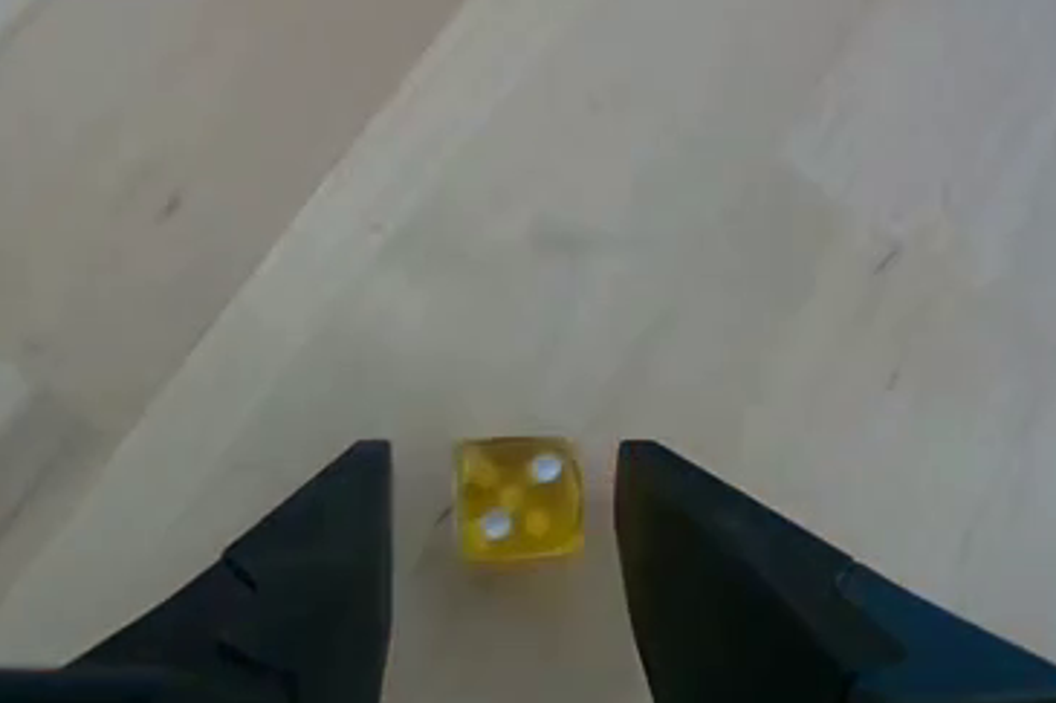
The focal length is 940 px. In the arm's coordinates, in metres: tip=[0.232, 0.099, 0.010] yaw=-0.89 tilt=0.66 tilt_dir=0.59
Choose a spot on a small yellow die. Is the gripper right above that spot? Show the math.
Small yellow die: at (513, 501)
Spot straight below the gripper: (489, 489)
Offset right in the image ≈ 0.002 m
Offset up in the image ≈ -0.002 m
Image right, in the arm's axes = (cos(yaw), sin(yaw)) = (cos(-0.89), sin(-0.89)) = (0.629, -0.777)
Image up, in the arm's axes = (-sin(yaw), cos(yaw)) = (0.777, 0.629)
Move = offset right * image right + offset up * image up = 0.002 * (0.629, -0.777) + (-0.002) * (0.777, 0.629) = (0.000, -0.003) m
Target = tip + move = (0.232, 0.099) + (0.000, -0.003) = (0.232, 0.096) m
Length of the move = sqrt(0.000^2 + (-0.003)^2) = 0.003 m
Lined up (within 0.02 m)? 0.003 < 0.02, so yes
